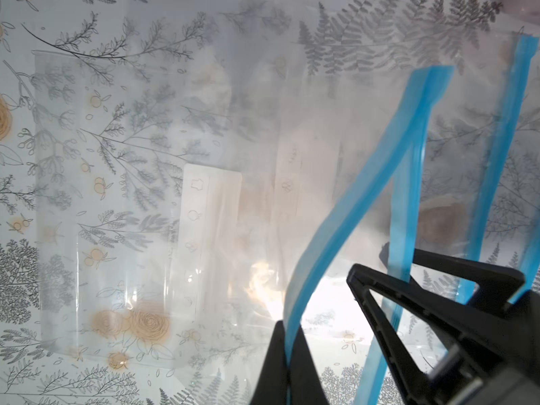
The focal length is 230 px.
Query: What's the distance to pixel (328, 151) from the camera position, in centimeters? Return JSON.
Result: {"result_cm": 19.1}
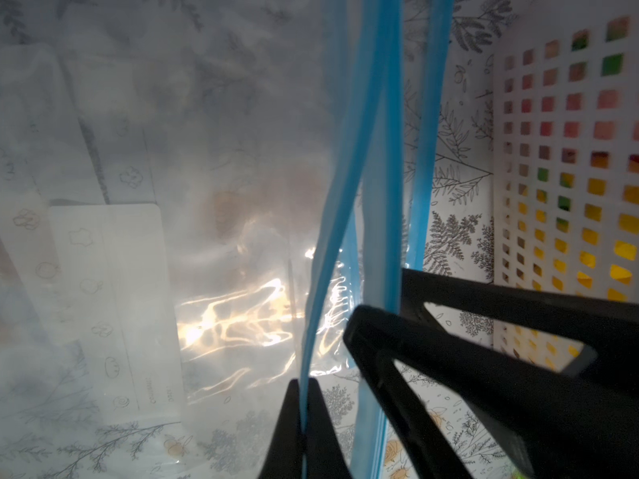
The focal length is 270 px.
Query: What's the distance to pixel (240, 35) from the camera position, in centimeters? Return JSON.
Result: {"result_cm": 13.0}
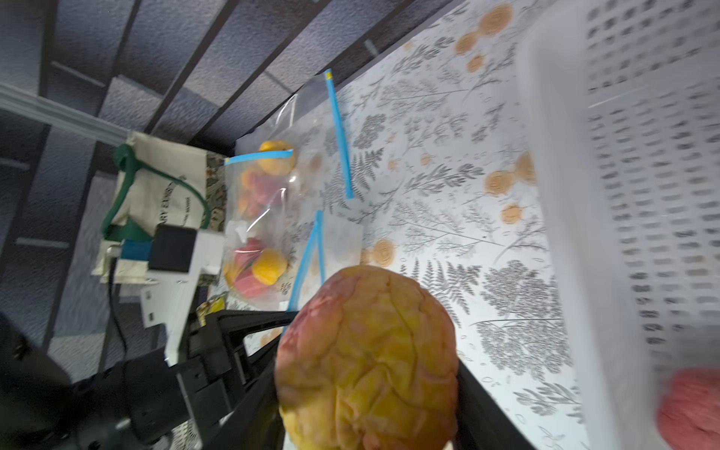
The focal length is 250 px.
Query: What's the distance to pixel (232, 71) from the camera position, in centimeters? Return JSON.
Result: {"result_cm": 53.2}
